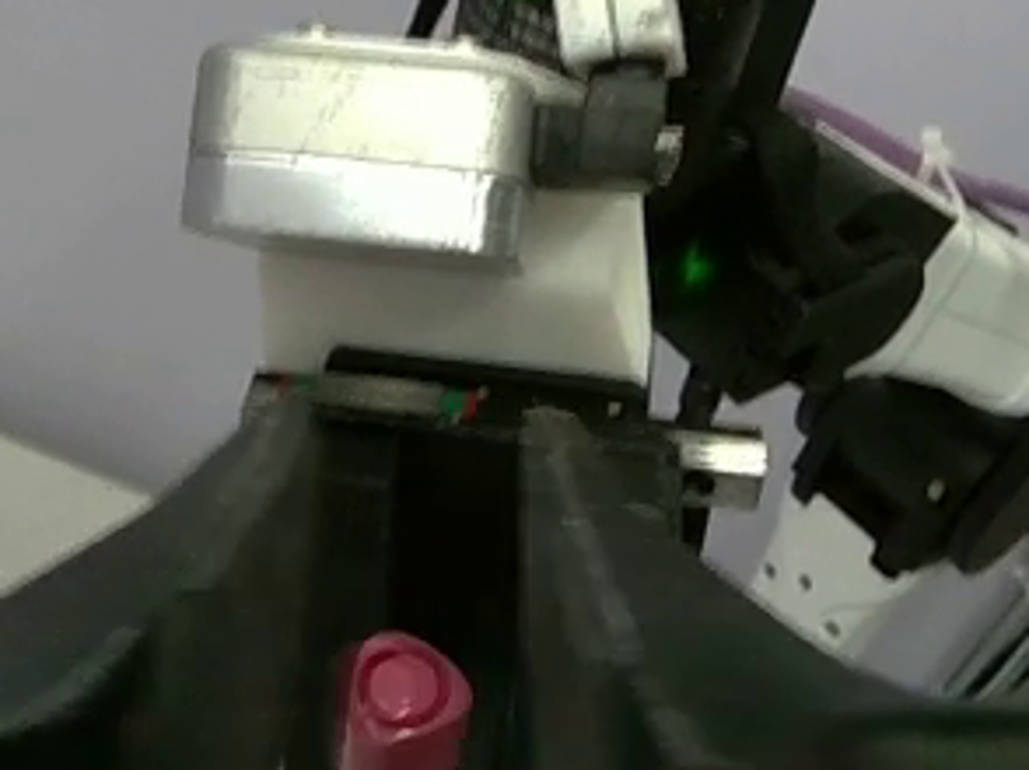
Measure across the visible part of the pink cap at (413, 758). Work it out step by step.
Real size ≈ 1.2 cm
Edges: (344, 749), (455, 764)
Apparent size = sqrt((455 - 344)^2 + (764 - 749)^2) = 112 px
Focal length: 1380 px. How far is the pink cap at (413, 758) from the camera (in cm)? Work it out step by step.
Depth = focal length * real size / apparent size = 1380 * 1.2 / 112 = 14.8 cm
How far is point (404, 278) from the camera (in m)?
0.203
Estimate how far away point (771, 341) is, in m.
0.310
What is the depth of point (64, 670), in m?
0.078
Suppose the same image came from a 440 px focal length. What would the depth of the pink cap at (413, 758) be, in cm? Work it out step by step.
Depth = focal length * real size / apparent size = 440 * 1.2 / 112 = 4.7 cm
